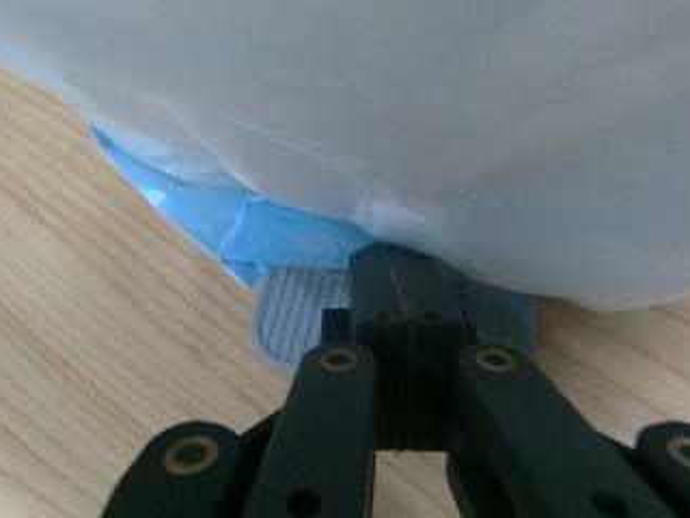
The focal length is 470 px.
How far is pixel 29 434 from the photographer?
122 millimetres

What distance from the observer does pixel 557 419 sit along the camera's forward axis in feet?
0.18

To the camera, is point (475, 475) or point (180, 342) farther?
point (180, 342)

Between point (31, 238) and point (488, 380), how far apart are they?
0.535ft

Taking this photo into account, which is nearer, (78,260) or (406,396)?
(406,396)

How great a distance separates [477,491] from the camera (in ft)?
0.21

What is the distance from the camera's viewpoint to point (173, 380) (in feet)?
0.41

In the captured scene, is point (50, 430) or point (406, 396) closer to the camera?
point (406, 396)

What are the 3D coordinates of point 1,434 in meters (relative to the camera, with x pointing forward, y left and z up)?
(0.123, 0.090, -0.046)

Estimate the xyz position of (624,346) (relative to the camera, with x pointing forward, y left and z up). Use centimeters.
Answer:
(11.4, -6.9, -2.2)

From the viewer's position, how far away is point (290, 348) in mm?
122

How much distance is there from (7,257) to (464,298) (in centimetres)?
15.2

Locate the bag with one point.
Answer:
(430,130)

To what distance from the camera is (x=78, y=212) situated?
16.6cm

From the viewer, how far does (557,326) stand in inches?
4.71

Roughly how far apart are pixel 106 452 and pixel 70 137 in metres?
0.14

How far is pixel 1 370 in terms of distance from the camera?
13.4 cm

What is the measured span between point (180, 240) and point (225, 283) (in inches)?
0.99

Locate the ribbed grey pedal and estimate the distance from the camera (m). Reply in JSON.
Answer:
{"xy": [294, 318], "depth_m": 0.123}
